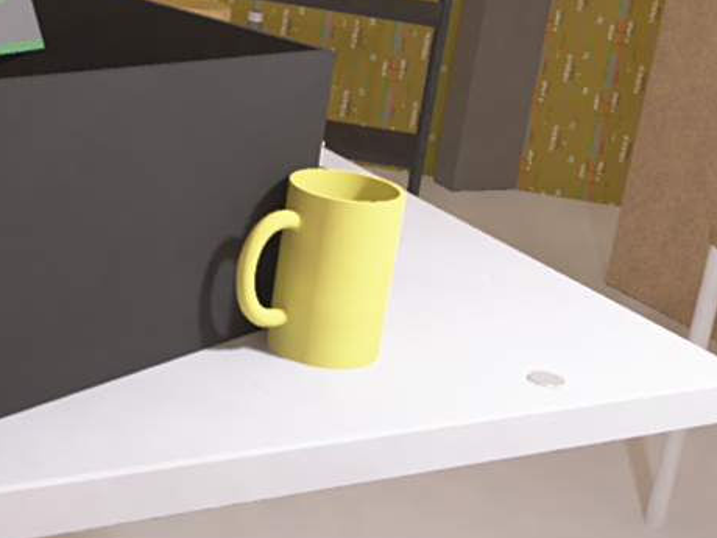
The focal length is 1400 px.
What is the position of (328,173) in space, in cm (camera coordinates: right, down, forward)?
(-1.8, -5.7, 83.5)

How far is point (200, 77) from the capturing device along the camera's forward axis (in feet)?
2.393

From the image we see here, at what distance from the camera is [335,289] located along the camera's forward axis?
79.3 cm

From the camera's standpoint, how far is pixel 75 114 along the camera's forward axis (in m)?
0.663

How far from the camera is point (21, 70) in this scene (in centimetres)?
97.2

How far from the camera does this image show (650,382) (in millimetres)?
867

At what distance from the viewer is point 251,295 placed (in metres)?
0.783

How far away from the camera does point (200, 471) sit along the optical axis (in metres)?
0.681

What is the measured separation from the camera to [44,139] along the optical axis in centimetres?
65.1

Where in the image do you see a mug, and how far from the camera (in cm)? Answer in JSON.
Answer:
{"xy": [328, 269], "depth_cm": 78.9}

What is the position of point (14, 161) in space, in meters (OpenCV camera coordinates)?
(-0.158, -0.049, 0.640)
